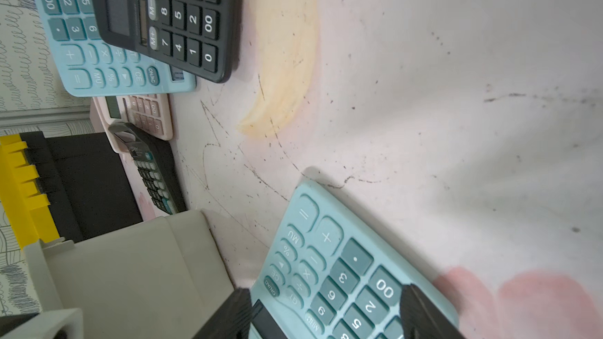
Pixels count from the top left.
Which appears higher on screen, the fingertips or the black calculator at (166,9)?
The black calculator at (166,9).
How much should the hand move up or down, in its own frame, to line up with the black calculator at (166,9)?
11.0 centimeters up.
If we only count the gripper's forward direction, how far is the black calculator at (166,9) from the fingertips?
15.2 centimeters.
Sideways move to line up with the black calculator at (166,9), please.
12.6 centimeters left.
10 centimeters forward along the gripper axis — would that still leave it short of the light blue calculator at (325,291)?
No.
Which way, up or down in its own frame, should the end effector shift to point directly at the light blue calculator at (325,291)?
Down.
